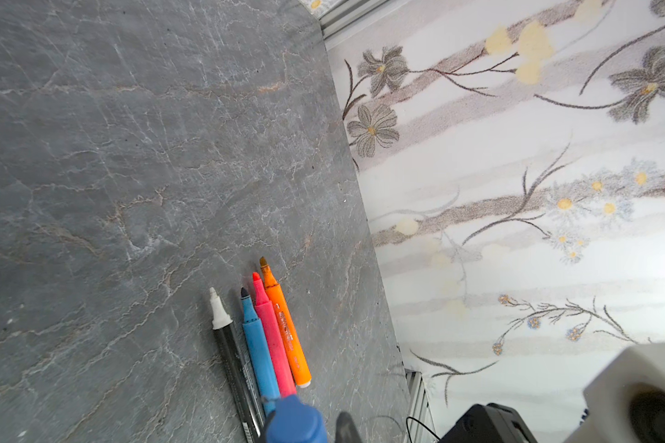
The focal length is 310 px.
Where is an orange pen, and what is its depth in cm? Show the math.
Position in the image: (299, 369)
Opposite edges: (261, 258), (305, 387)
Apparent size = √((305 − 261)² + (387 − 258)²) = 136 px
Actual size ≈ 11.7 cm
Distance = focal length × actual size / apparent size = 310 × 11.7 / 136 = 26.7 cm
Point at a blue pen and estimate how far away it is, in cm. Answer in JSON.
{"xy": [257, 344], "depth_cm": 23.5}
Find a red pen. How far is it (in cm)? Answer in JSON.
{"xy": [266, 313], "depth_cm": 25.2}
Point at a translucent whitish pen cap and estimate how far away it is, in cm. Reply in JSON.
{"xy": [220, 317], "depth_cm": 21.3}
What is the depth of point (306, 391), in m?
0.305
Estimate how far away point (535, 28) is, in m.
0.494
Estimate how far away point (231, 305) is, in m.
0.239
